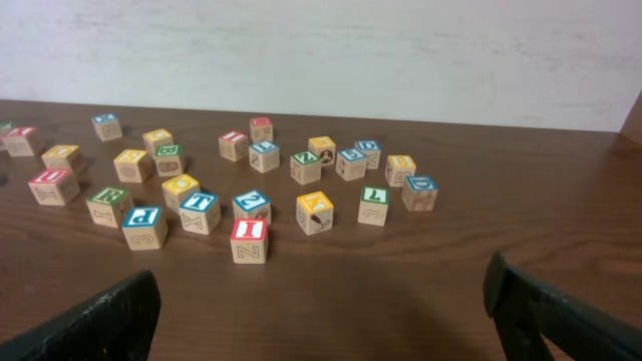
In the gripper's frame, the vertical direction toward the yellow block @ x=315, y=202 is down.
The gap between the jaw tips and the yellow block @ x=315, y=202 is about 10 inches.
